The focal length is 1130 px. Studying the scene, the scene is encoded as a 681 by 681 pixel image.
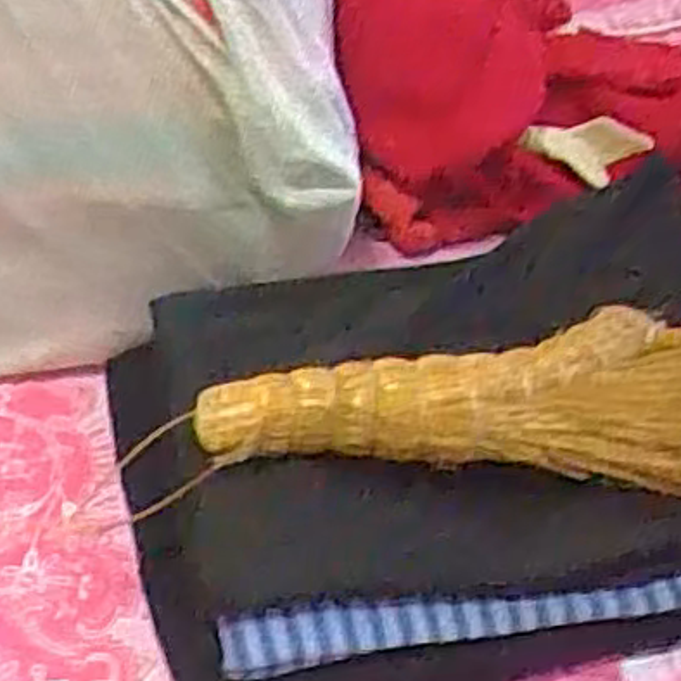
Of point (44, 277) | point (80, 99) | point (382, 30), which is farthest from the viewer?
point (382, 30)

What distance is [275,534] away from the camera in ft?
1.67

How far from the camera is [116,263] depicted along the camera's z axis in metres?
0.66

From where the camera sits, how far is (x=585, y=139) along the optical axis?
77.1cm

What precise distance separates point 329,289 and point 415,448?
0.460ft

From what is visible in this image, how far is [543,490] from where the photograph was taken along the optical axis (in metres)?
0.51

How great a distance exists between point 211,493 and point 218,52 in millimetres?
230

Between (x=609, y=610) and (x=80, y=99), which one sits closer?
(x=609, y=610)

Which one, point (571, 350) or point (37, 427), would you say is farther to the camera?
point (37, 427)

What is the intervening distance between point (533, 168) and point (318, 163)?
199mm

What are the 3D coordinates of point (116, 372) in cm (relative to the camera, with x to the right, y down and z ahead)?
(-13.2, 1.9, 66.6)

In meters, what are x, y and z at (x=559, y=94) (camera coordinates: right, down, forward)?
(0.143, -0.161, 0.765)

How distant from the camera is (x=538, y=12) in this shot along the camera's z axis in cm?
83.6

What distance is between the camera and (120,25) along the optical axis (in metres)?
0.58

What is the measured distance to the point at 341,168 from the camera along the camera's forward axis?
602 mm

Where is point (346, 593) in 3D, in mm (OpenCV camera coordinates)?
(3, 112, 498)

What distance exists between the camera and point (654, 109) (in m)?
0.78

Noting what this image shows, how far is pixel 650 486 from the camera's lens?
0.50m

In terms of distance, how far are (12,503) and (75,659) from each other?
11.7 centimetres

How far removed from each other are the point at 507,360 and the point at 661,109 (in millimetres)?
334

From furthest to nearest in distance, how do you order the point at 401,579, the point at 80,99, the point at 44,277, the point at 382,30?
the point at 382,30 → the point at 44,277 → the point at 80,99 → the point at 401,579

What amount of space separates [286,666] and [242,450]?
9.8cm

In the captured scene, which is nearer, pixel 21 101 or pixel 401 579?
pixel 401 579
